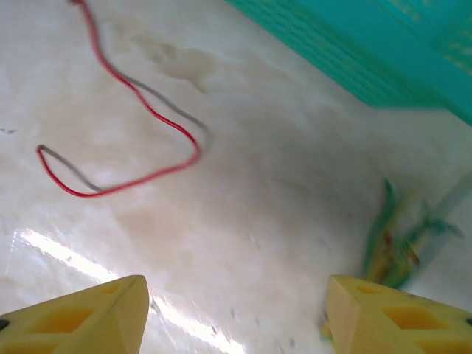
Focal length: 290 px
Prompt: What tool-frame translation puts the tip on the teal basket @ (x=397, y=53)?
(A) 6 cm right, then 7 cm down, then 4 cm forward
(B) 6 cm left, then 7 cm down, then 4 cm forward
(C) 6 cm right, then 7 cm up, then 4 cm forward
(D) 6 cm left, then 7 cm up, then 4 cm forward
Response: (C)

